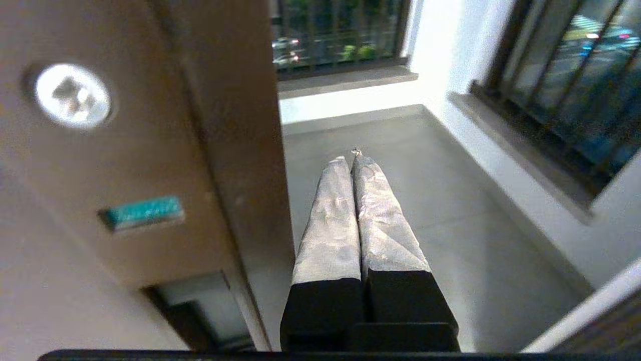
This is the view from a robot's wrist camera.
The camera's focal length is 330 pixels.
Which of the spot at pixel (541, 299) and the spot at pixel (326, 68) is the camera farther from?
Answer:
spot at pixel (326, 68)
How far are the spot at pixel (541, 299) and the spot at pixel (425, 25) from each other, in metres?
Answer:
1.50
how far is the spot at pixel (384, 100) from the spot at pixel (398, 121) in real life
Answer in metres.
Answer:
0.18
